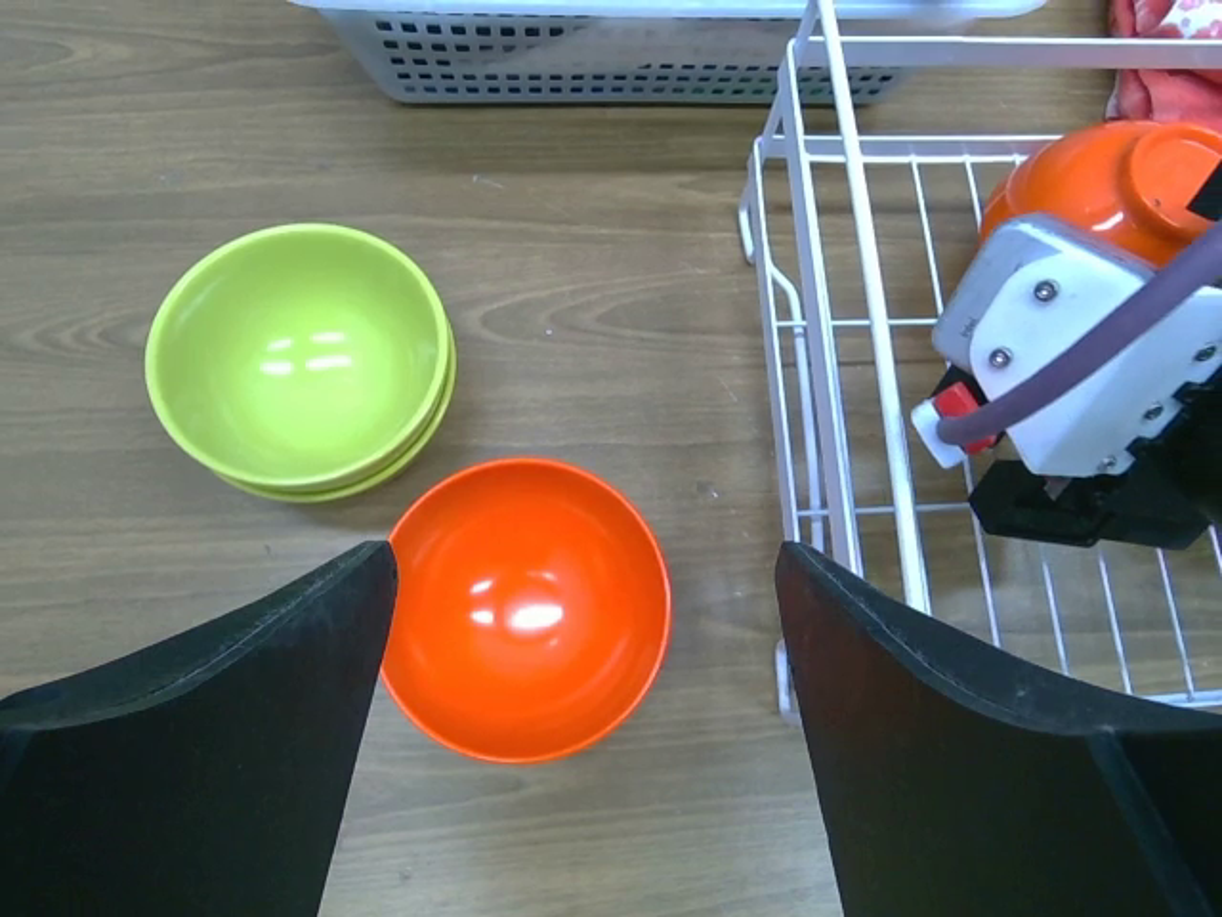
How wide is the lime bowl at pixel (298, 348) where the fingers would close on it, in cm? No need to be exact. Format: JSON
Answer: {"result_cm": 11}
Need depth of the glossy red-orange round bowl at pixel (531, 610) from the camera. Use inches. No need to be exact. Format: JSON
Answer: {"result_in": 12}
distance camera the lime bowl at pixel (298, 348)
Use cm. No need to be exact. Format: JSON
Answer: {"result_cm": 32}
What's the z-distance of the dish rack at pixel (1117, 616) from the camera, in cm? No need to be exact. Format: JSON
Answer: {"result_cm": 35}
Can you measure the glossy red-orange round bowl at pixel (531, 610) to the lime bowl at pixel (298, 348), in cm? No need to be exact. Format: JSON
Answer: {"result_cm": 15}
